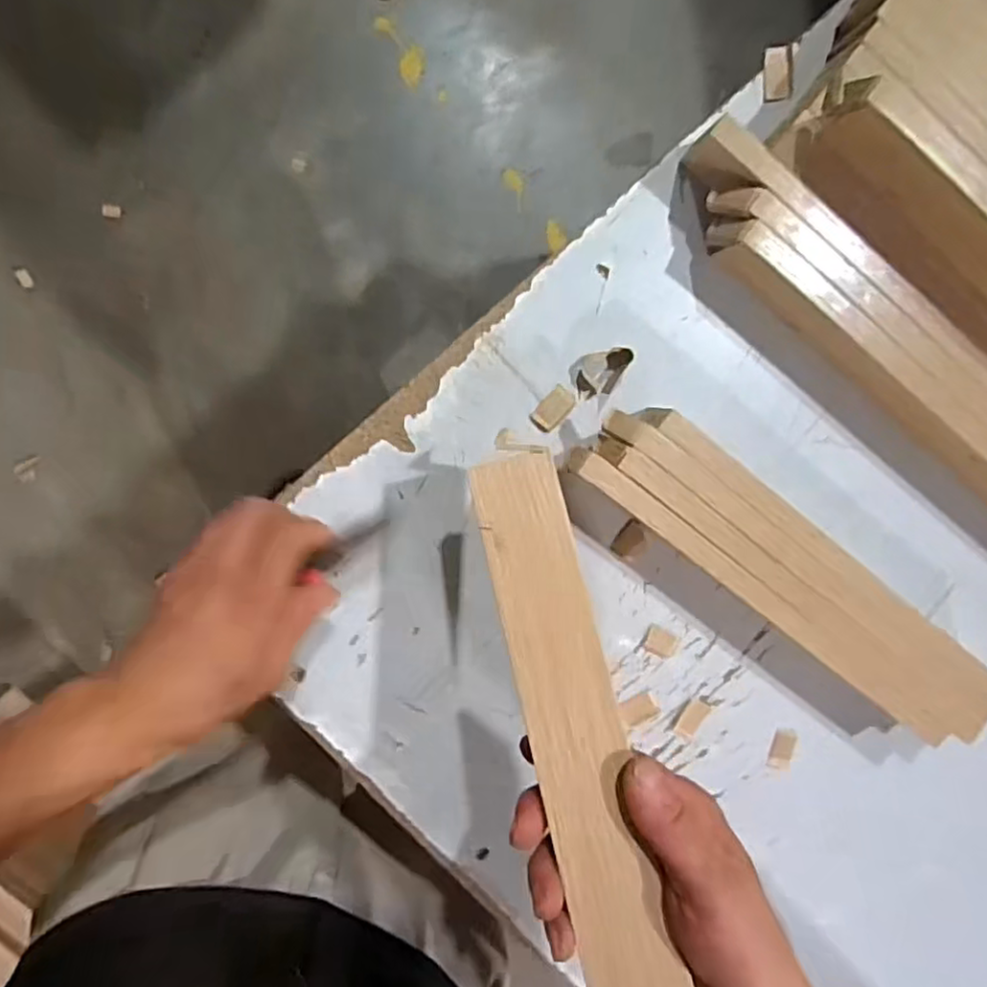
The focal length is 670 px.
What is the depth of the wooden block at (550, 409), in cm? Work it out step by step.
Edges: (573, 390), (537, 429)
True size ~ 3.4 cm
Size in pixels = sqrt((573 - 537)**2 + (429 - 390)**2) = 53 px
Depth = focal length * true size / size in pixels = 670 * 3.4 / 53 = 43.0 cm
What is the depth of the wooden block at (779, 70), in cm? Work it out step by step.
Edges: (777, 45), (777, 102)
True size ~ 3.5 cm
Size in pixels = 102 - 45 = 57 px
Depth = focal length * true size / size in pixels = 670 * 3.5 / 57 = 41.1 cm
